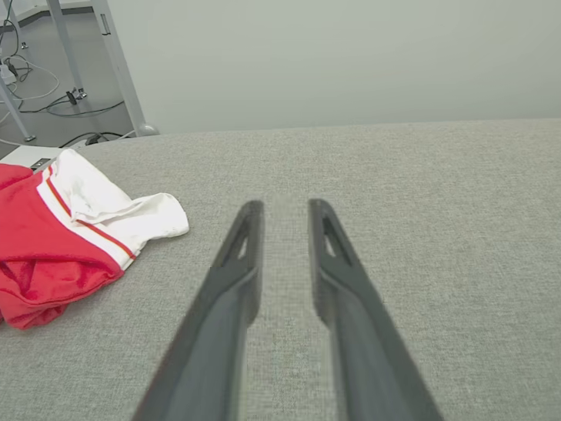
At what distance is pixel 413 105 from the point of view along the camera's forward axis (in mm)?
667

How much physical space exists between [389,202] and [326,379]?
0.163m

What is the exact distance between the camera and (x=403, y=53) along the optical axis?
60.7 centimetres

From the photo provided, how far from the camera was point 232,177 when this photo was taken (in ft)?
1.227

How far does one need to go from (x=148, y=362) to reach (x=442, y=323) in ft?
0.610

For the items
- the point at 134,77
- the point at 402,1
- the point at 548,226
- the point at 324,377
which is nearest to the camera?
the point at 324,377

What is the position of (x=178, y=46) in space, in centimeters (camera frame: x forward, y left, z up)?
(63.0, 17.8, 28.6)

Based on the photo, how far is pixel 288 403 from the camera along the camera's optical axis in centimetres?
21.6

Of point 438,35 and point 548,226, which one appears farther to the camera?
point 438,35

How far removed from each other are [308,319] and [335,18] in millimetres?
504

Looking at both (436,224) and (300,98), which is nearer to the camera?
(436,224)

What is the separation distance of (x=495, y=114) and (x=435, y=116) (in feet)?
0.335

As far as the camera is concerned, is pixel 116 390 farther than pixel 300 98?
No

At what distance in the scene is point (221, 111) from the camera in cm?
71.0

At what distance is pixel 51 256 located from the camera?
27.0cm

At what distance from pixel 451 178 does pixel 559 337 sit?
158 mm

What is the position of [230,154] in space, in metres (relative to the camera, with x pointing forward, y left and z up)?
(0.416, 0.056, 0.064)

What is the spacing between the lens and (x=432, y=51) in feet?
1.975

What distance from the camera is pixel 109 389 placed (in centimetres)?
22.8

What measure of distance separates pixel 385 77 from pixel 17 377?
0.630 meters

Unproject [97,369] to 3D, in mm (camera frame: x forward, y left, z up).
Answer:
(238, 116, -100)

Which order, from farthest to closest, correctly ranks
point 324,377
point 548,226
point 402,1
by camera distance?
point 402,1 → point 548,226 → point 324,377

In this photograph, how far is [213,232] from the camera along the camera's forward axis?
0.315 m
